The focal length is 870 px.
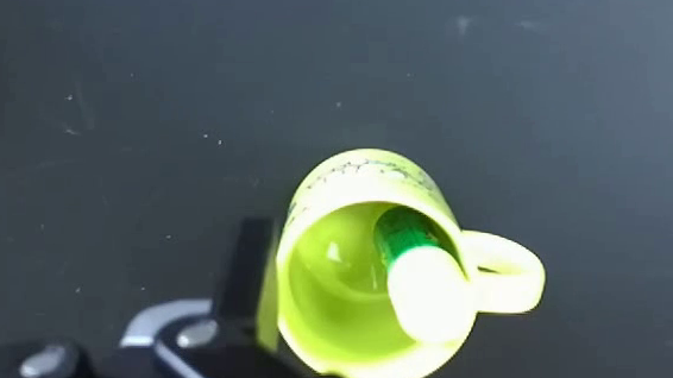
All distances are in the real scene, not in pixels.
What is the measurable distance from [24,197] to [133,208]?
56 millimetres

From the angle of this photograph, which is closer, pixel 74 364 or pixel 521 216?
pixel 74 364

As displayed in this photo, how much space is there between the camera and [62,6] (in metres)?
0.430

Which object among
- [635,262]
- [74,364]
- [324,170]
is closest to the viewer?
[74,364]

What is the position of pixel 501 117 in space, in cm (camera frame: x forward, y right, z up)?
(44.1, 8.4, 3.7)

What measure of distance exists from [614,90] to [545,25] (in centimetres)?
4.9

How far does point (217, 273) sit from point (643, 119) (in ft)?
0.771

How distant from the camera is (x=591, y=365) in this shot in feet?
1.560

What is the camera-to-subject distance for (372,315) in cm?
43.6

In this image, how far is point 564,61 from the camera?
1.424 ft

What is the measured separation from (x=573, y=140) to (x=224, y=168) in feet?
0.591

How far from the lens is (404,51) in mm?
434

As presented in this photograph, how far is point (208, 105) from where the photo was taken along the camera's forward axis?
44.1cm

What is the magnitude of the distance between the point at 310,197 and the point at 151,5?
130 millimetres

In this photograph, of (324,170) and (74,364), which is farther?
(324,170)

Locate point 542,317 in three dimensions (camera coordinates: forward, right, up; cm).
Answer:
(46.9, 11.1, -6.9)

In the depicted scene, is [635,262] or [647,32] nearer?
[647,32]

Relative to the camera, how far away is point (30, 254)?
462 mm

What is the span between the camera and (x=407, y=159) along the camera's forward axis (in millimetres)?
446

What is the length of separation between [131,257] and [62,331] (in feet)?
0.185

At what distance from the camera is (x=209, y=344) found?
0.374 ft

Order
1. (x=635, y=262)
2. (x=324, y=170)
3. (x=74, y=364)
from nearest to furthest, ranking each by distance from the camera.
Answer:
(x=74, y=364) < (x=324, y=170) < (x=635, y=262)

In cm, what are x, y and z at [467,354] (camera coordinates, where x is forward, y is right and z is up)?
(47.5, 7.1, -9.0)
